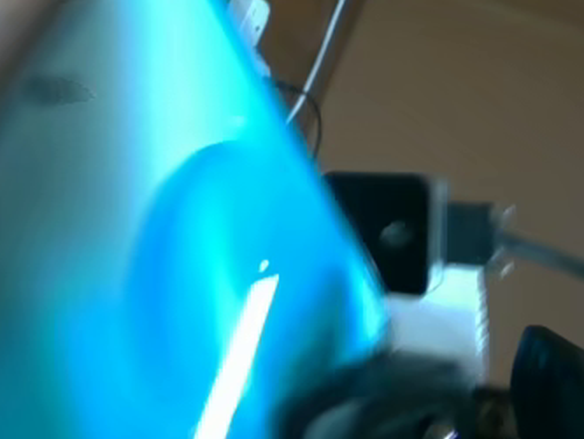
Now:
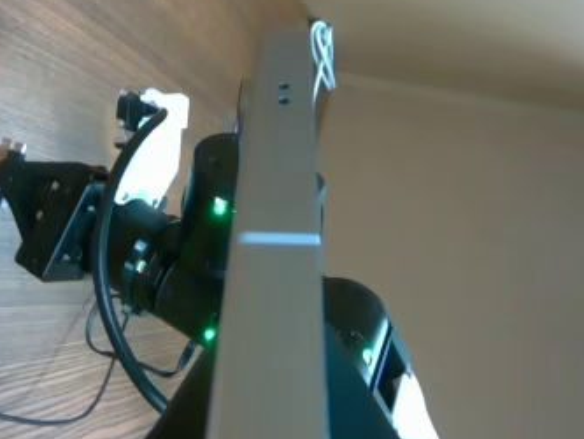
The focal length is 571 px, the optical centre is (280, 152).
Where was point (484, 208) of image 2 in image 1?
[532, 159]
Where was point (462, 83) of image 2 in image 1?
[535, 0]
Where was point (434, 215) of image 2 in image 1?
[468, 158]
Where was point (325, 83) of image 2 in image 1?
out of view
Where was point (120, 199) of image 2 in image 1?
moved
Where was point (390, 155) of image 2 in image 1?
[428, 79]
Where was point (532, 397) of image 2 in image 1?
hidden
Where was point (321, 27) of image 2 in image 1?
out of view
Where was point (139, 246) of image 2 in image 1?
moved
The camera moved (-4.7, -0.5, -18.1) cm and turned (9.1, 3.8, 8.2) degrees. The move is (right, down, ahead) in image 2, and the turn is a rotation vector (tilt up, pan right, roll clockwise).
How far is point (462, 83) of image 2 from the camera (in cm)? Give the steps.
In image 1: (535, 0)
Lens distortion: small
With the camera's turn undone = (535, 0) rotated by (-9.1, -3.8, -8.2) degrees = (467, 66)
Shift in y = 66 - 83 = -17 px
Pixels from centre = 66 - 152 = -86 px
Depth = (focal length × move down - pixels from centre × move ahead) / shift = (571 × (-0.5) - (-86) × (-18.1)) / (-17) = (-285.5 - 1556.6) / (-17) = -1842.1 / (-17) = 108.4 cm
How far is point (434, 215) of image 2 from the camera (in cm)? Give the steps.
In image 1: (468, 158)
Lens distortion: small
With the camera's turn undone = (468, 158) rotated by (-9.1, -3.8, -8.2) degrees = (434, 224)
Shift in y = 224 - 215 = 9 px, too small to triangulate
Depth ≈ 108.7 cm
